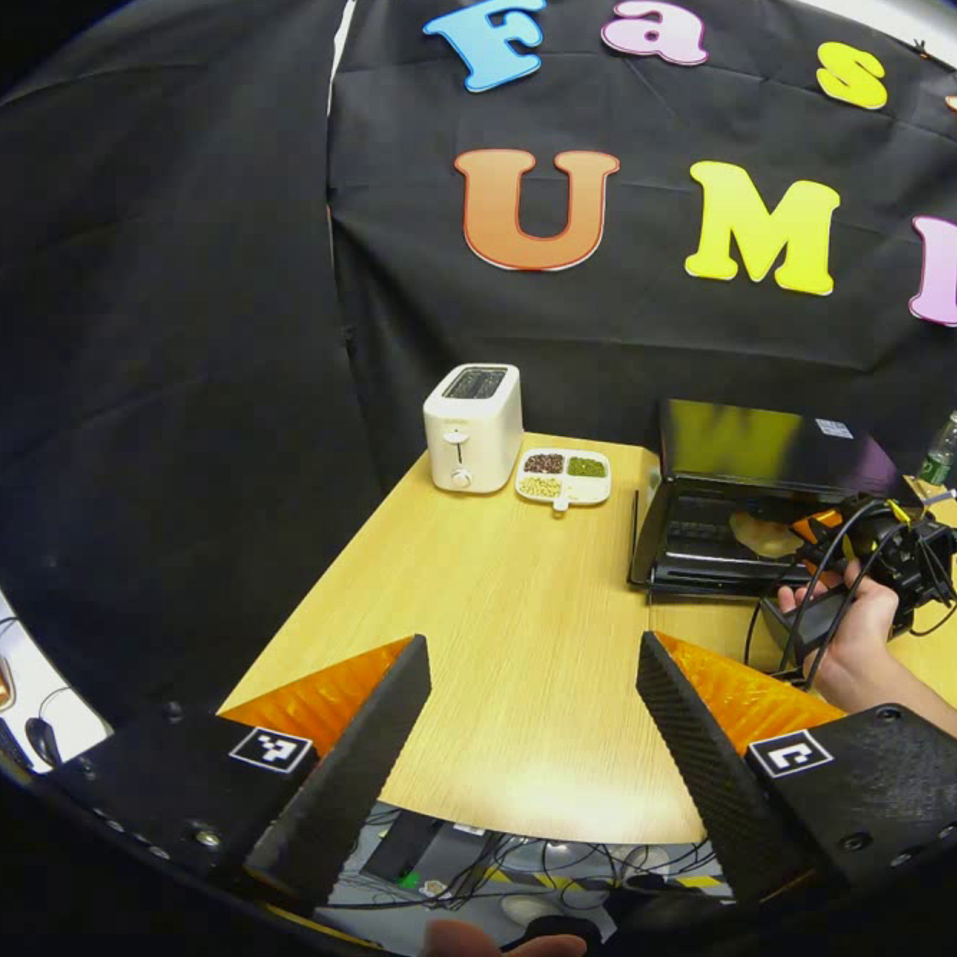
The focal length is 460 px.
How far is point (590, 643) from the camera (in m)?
0.446
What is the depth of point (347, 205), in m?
0.695
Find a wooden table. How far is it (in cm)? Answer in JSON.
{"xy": [510, 613], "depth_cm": 47.5}
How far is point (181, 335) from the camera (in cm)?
50.4
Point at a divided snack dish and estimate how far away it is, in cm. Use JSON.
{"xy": [563, 478], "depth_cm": 69.4}
